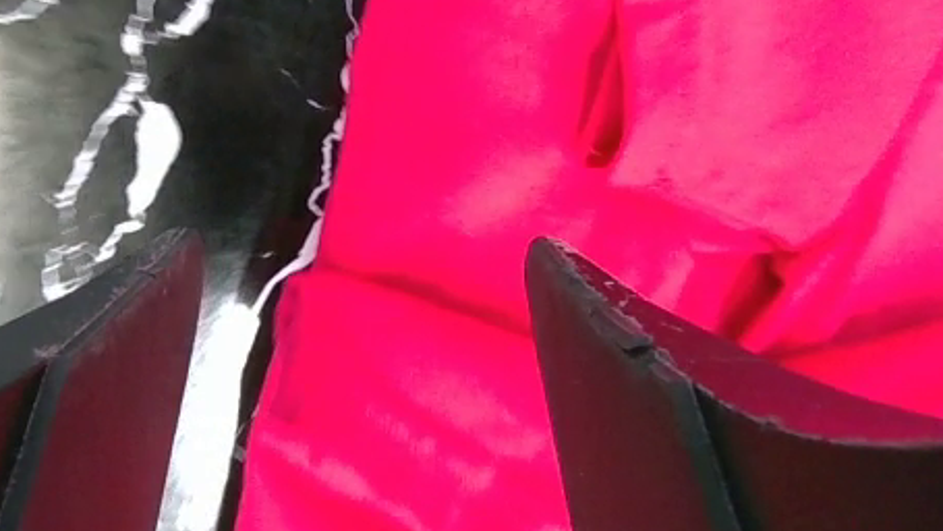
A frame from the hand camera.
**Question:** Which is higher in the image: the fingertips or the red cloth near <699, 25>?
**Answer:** In the image, the red cloth near <699, 25> appears higher than the fingertips.

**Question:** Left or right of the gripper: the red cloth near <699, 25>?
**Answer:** Going by the photo, right.

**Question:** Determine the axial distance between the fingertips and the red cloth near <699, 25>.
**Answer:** Estimated 2.6 inches.

